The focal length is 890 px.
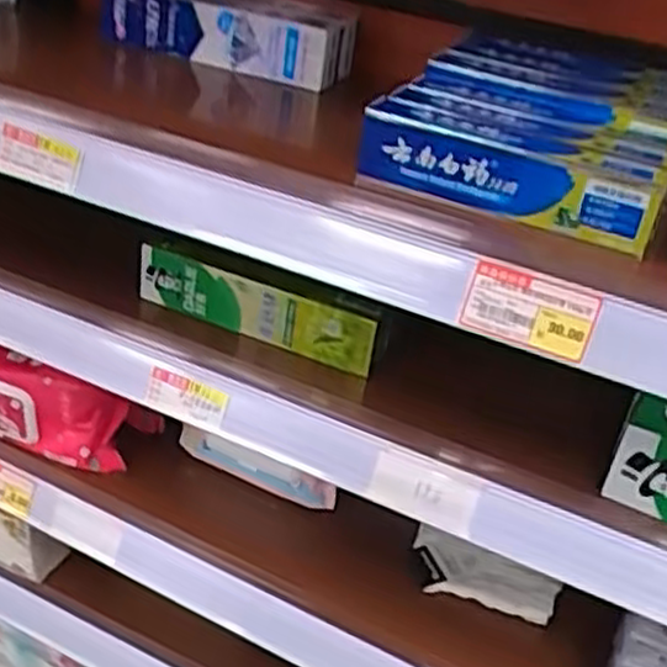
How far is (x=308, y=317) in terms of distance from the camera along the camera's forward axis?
24.90 inches

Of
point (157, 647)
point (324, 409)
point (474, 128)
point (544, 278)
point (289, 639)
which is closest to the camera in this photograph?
point (544, 278)

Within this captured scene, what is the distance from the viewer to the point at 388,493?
1.898ft

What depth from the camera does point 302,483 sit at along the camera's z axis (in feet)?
2.47

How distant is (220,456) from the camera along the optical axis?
77.7cm

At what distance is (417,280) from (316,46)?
245 mm

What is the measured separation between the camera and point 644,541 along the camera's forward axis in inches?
21.06

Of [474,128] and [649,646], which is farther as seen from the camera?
[649,646]

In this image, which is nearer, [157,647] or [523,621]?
[523,621]

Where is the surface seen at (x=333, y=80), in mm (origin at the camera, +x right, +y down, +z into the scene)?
(0, -191, 678)

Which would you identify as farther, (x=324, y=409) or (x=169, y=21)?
(x=169, y=21)

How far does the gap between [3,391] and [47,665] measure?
0.34m

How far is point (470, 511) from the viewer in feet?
1.85

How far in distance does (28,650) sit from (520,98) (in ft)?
2.38

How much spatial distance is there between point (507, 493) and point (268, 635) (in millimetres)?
240

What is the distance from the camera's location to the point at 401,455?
0.58 m

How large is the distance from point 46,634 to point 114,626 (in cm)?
7.2

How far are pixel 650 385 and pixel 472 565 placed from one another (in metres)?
0.32

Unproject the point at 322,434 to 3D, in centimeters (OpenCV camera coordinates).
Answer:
(-0.7, 6.8, 59.2)

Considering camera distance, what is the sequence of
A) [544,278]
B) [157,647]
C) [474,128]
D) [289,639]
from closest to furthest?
[544,278] → [474,128] → [289,639] → [157,647]

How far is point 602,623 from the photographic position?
0.69 metres

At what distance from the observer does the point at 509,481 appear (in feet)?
1.82

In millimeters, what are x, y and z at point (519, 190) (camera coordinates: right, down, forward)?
(107, -82, 519)
